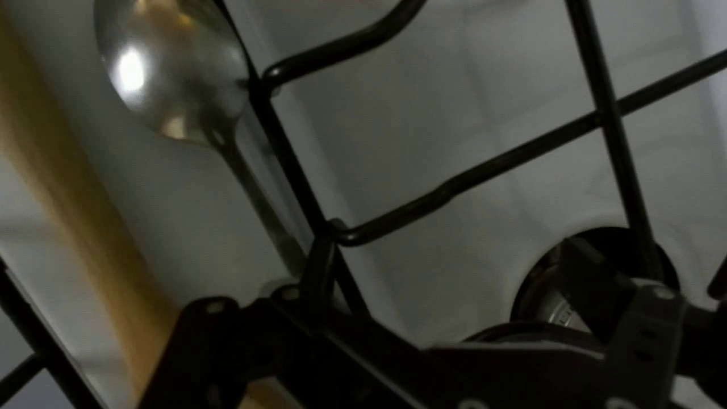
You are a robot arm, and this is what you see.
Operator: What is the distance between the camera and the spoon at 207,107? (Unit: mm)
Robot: Depth: 137 mm.
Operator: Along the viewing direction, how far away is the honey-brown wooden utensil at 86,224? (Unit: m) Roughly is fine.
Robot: 0.14 m from the camera.
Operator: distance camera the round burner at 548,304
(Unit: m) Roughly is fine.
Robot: Approximately 0.22 m.
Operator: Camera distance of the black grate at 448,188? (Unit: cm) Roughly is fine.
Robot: The depth is 15 cm.
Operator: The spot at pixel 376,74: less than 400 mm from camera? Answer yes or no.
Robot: Yes
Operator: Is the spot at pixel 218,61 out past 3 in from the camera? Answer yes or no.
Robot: Yes
